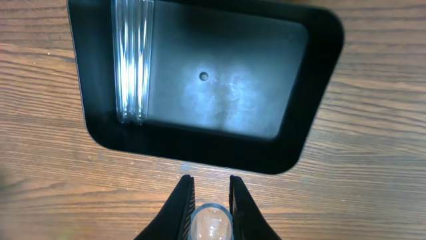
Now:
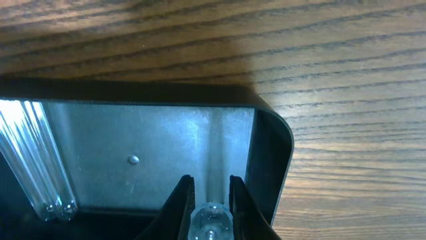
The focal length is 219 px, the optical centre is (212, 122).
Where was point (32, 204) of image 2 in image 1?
[116, 106]
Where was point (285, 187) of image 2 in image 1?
[317, 118]
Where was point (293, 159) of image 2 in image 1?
[326, 91]
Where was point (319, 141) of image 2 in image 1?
[349, 76]
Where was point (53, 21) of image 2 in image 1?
out of view
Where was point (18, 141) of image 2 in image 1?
[120, 47]
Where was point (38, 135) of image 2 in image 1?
[136, 44]
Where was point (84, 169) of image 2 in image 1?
[161, 81]
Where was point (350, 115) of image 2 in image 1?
[374, 55]
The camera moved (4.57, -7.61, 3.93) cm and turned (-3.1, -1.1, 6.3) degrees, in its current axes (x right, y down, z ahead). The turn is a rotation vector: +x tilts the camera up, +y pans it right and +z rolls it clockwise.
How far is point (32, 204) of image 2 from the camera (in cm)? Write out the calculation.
In image 1: (116, 106)
Lens distortion: small
With the camera's turn undone = (116, 106) rotated by (3.1, 1.1, -6.3) degrees = (119, 105)
Shift in y = 105 - 204 = -99 px
Pixels from centre = 105 - 122 = -17 px
Depth = (focal length * move down - pixels from centre * move ahead) / shift = (219 * (-7.61) - (-17) * 3.93) / (-99) = (-1666.59 - (-66.81)) / (-99) = -1599.78 / (-99) = 16.2 cm
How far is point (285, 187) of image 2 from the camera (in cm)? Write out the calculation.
In image 1: (317, 118)
Lens distortion: small
With the camera's turn undone = (317, 118) rotated by (3.1, 1.1, -6.3) degrees = (321, 94)
Shift in y = 94 - 187 = -93 px
Pixels from centre = 94 - 122 = -28 px
Depth = (focal length * move down - pixels from centre * move ahead) / shift = (219 * (-7.61) - (-28) * 3.93) / (-93) = (-1666.59 - (-110.04)) / (-93) = -1556.55 / (-93) = 16.7 cm
